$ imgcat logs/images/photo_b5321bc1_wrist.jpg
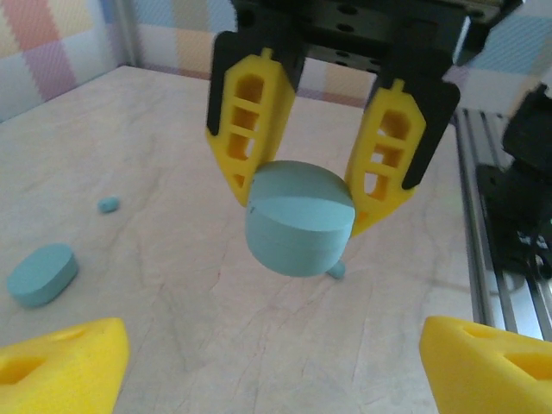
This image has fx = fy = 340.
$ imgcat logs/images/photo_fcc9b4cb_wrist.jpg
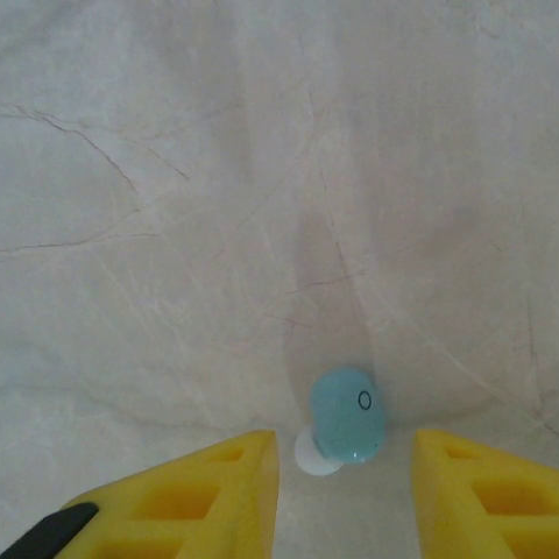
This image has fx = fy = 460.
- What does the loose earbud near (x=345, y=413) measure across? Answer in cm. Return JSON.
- {"result_cm": 1.7}
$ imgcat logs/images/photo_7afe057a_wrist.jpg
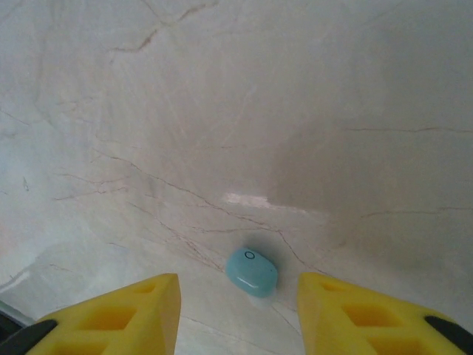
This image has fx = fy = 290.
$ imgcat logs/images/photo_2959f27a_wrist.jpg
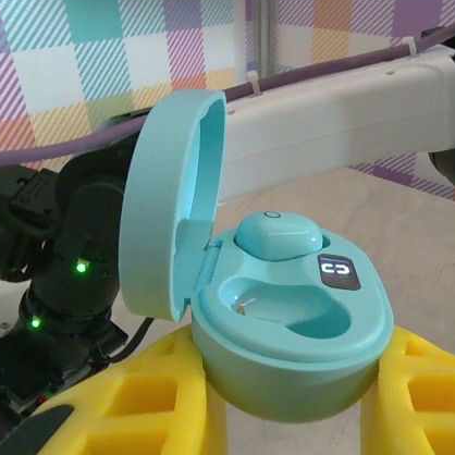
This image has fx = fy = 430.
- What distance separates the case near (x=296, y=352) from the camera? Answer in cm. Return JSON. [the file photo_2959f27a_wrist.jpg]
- {"result_cm": 6.6}
